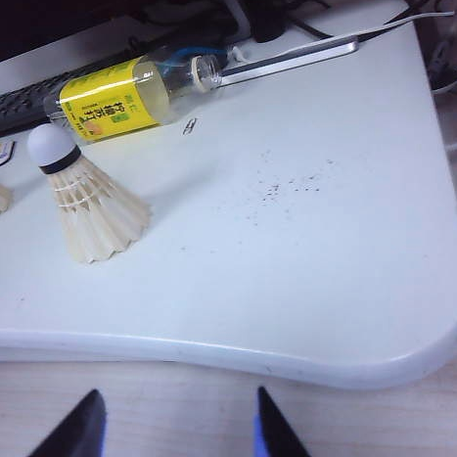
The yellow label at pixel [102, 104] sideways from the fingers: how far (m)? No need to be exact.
left: 0.11m
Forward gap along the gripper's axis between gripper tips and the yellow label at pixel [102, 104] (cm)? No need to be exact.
approximately 35cm
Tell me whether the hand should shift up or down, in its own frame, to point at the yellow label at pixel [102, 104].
down
